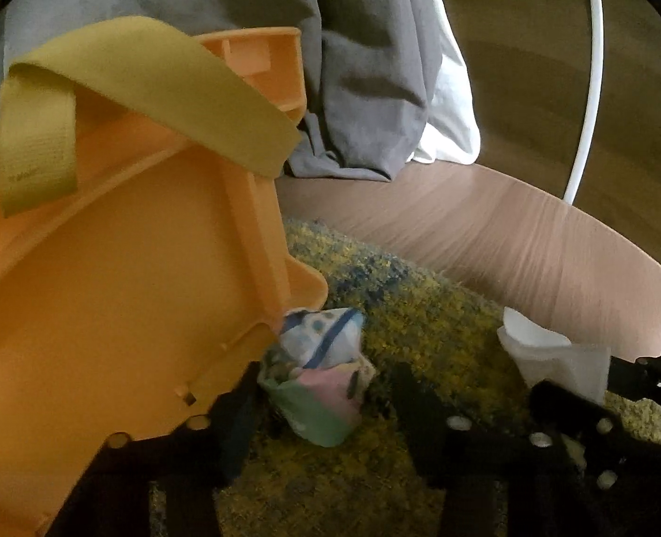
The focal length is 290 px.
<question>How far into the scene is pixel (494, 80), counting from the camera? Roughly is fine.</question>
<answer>around 10 in</answer>
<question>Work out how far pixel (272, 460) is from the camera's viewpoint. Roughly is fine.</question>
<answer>around 4 in</answer>
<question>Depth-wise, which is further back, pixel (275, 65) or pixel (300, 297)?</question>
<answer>pixel (300, 297)</answer>
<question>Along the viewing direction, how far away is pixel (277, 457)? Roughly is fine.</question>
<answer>around 4 in</answer>
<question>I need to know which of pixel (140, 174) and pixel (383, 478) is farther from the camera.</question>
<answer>pixel (383, 478)</answer>
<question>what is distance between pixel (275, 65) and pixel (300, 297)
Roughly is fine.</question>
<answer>around 4 in</answer>
